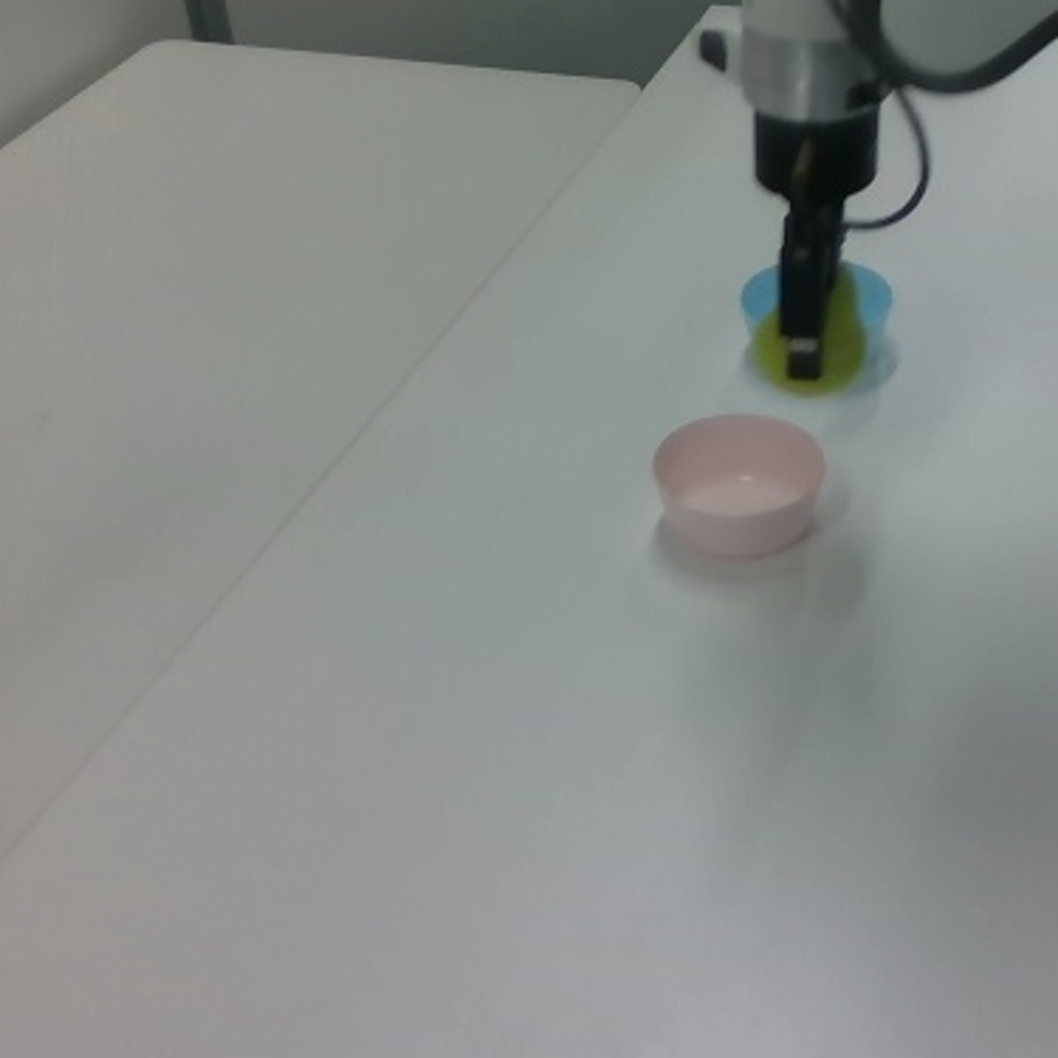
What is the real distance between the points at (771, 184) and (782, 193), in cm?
0.9
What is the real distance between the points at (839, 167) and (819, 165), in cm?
1.2
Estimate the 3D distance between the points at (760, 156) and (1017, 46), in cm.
21.2
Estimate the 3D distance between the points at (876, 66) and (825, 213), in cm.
9.4
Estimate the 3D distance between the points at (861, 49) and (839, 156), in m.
0.066
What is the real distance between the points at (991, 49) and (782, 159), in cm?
18.9
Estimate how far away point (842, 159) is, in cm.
99.0
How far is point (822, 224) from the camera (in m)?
1.012
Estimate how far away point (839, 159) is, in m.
0.989
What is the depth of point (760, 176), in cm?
101.9
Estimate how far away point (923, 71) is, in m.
0.848
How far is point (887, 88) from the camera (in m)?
0.978
